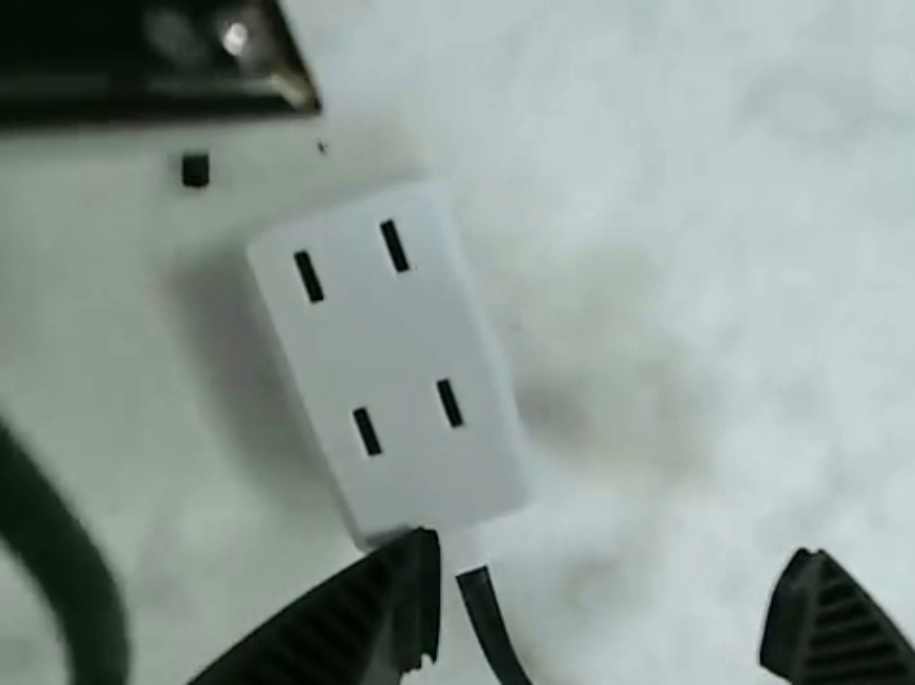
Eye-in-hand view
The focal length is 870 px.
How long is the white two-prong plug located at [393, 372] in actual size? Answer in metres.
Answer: My estimate is 0.046 m.
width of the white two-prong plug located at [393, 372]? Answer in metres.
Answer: Around 0.028 m across.
